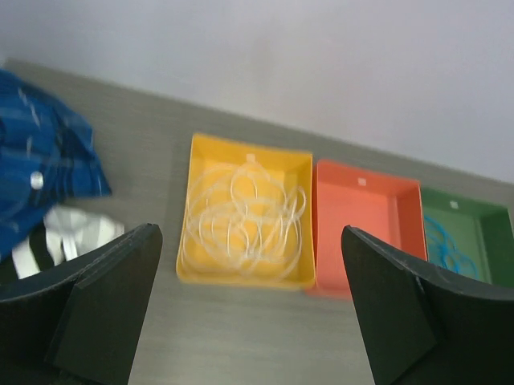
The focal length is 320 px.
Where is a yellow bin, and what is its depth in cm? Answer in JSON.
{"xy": [246, 236], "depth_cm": 46.8}
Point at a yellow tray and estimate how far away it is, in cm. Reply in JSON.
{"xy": [290, 168], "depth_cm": 51.2}
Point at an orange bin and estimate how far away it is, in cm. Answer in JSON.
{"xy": [379, 204], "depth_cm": 55.8}
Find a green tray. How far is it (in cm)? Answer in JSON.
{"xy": [479, 226], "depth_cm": 59.2}
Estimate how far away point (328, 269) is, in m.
0.49
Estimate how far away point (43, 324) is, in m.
0.07
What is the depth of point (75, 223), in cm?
39.8
